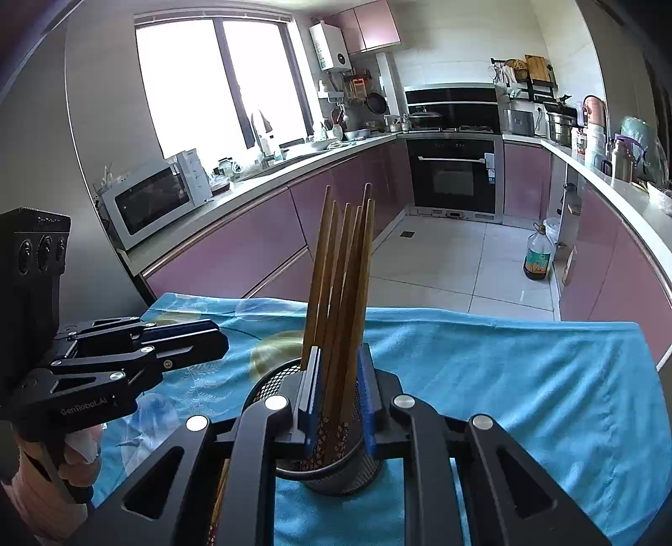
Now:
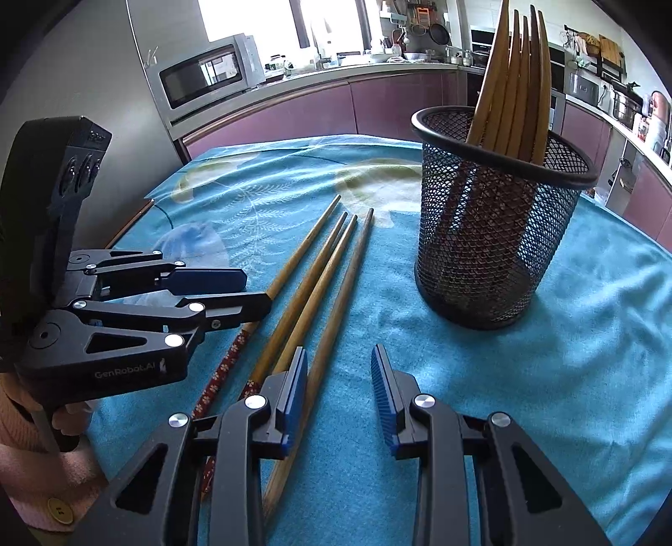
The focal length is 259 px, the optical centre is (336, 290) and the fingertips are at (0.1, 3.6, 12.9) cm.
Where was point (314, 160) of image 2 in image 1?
[238, 334]
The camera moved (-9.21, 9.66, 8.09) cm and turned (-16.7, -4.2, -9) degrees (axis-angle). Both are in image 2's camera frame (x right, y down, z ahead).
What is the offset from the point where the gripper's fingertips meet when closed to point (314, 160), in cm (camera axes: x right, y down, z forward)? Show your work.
Match in image 1: (238, 334)
Lens distortion: too large to triangulate
Estimated depth ≈ 28.7 cm
Right of the camera ≈ -2.7 cm
Down from the camera ≈ -16.0 cm
From the fingertips = (right, down, depth) - fingertips = (-2.7, -16.0, 28.7) - (0.1, 3.6, 12.9) = (-2.8, -19.6, 15.8) cm
Is that point where the fingertips would close? no
